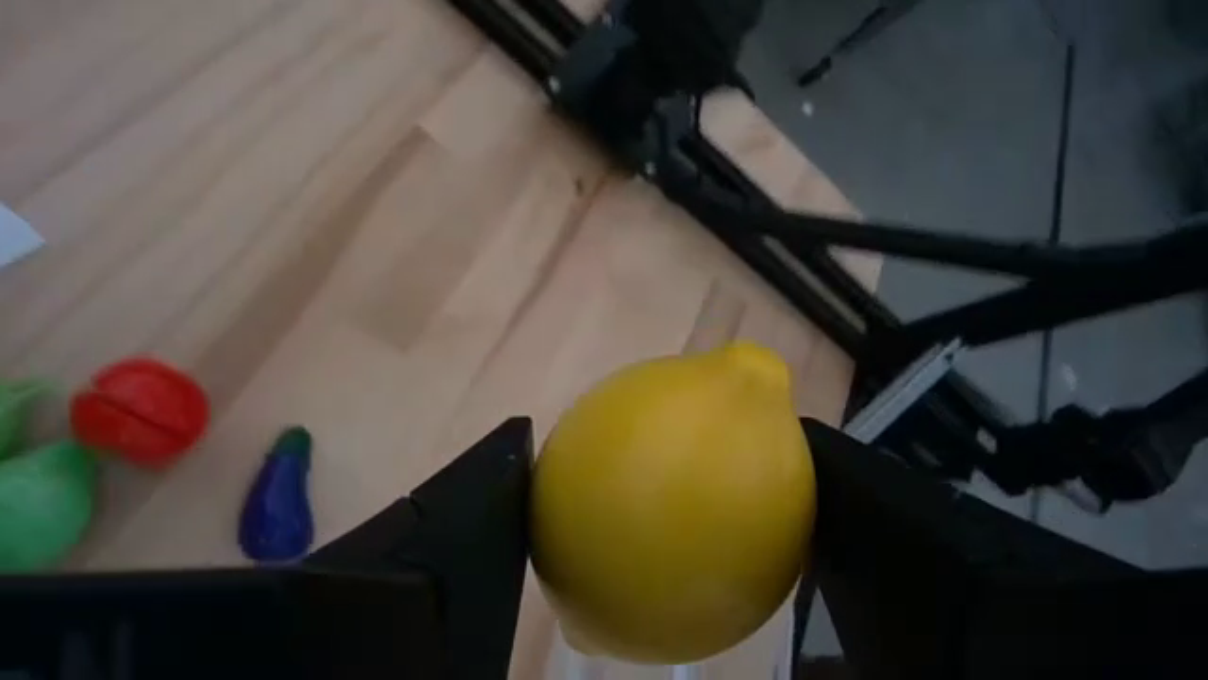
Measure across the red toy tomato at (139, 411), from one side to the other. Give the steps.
Real span ≈ 4.7 cm
Opposite edges: (120, 457), (160, 363)
Span in pixels = √((160 - 120)² + (457 - 363)²) = 102 px
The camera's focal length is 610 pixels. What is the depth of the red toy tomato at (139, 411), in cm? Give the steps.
Depth = focal length × real span / span in pixels = 610 × 4.7 / 102 = 28.1 cm
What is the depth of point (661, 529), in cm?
8.3
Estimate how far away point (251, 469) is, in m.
0.344
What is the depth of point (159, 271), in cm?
34.6
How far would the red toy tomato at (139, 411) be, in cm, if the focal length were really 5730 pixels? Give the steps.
Depth = focal length × real span / span in pixels = 5730 × 4.7 / 102 = 264.0 cm
